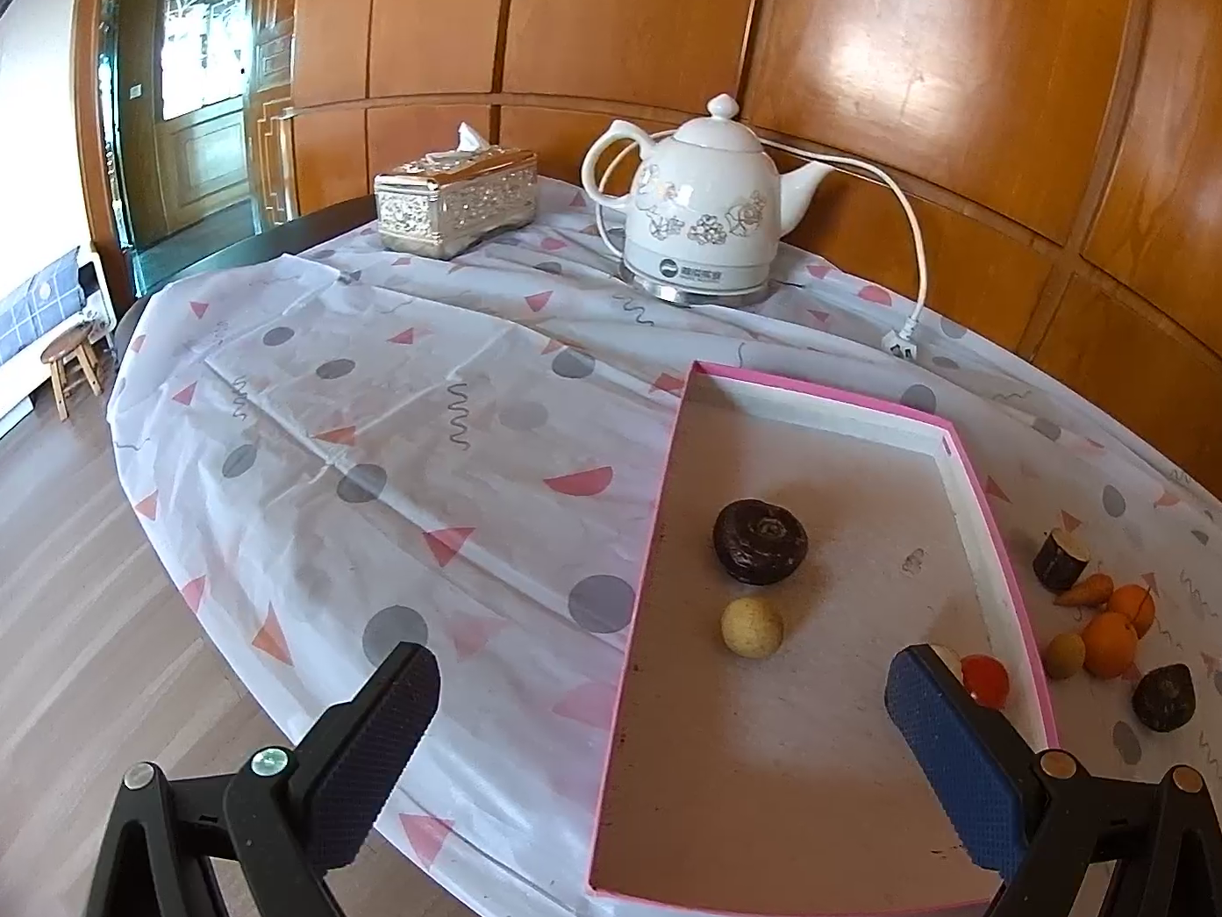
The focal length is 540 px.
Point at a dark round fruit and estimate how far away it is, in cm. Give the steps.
Position in the image: (761, 543)
Edge pixels: (713, 529), (803, 557)
Apparent size = √((803 - 713)² + (557 - 529)²) = 94 px
Real size ≈ 4.4 cm
Distance = focal length · real size / apparent size = 540 · 4.4 / 94 = 25.3 cm
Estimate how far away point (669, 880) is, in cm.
15.1
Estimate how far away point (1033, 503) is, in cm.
34.7
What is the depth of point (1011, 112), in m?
0.345
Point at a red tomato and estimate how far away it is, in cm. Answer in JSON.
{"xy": [985, 678], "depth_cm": 19.9}
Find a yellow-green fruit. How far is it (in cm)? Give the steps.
Position in the image: (752, 626)
Edge pixels: (721, 627), (782, 627)
Apparent size = 782 - 721 = 61 px
Real size ≈ 2.5 cm
Distance = focal length · real size / apparent size = 540 · 2.5 / 61 = 22.1 cm
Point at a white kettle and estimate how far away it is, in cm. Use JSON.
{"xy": [708, 206], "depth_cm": 41.8}
